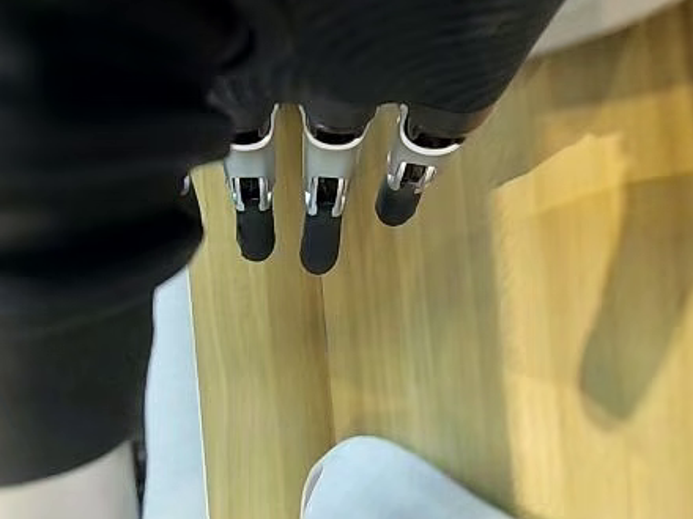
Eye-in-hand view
Question: does the spot at 470,298 sit further than 0.3 m away from the lens
Yes or no?
Answer: No

Question: Now determine: the spot at 232,74 or the spot at 643,265, which is farther from the camera?
Answer: The spot at 643,265

Question: How far away from the viewer does the spot at 544,455 sit?
Answer: 0.149 m

Question: Which is further into the scene, the spot at 252,14 or the spot at 411,186?
Answer: The spot at 411,186

Question: What's the camera's distance to the spot at 233,95?
Answer: 0.068 m

